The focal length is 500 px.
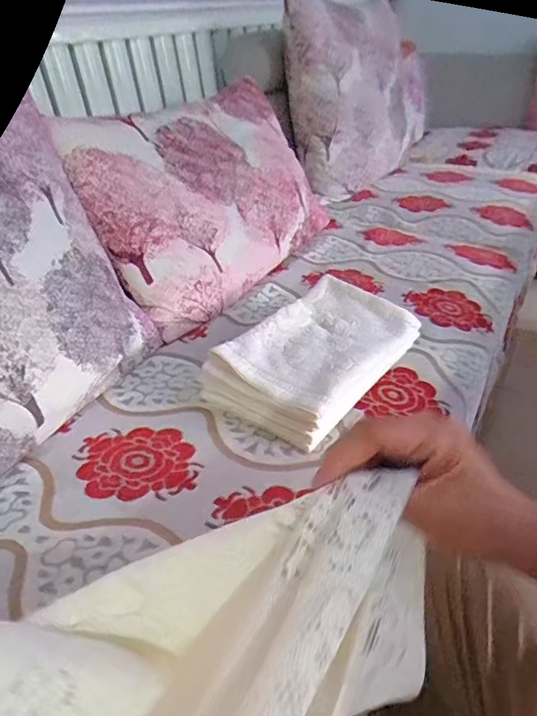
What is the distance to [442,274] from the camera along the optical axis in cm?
106.5

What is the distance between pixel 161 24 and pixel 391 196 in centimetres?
74.2

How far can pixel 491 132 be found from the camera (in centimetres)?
179.4

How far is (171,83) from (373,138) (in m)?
0.56

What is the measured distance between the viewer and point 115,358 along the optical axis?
749mm

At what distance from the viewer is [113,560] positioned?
528mm

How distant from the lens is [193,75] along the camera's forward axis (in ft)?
4.42

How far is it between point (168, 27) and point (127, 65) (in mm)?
160

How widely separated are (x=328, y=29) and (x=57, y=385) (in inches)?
41.61

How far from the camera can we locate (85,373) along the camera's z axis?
69.7cm

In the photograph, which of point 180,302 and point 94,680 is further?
point 180,302

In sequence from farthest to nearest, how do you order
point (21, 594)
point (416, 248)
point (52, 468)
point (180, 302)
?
1. point (416, 248)
2. point (180, 302)
3. point (52, 468)
4. point (21, 594)

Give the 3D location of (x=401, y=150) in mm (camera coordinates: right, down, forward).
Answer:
(403, -631, 1516)

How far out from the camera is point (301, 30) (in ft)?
3.93

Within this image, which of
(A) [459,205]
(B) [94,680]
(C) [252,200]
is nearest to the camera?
(B) [94,680]

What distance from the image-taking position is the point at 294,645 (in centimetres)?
20.5

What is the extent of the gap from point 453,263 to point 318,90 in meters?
0.56

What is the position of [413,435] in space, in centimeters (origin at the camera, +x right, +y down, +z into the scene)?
(8.1, 4.3, 27.8)

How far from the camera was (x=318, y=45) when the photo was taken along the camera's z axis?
47.41 inches

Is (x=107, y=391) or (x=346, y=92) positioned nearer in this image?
(x=107, y=391)

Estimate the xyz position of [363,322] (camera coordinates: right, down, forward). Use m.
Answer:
(0.152, -0.056, 0.800)

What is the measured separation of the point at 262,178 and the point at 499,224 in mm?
669

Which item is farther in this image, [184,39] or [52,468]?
[184,39]
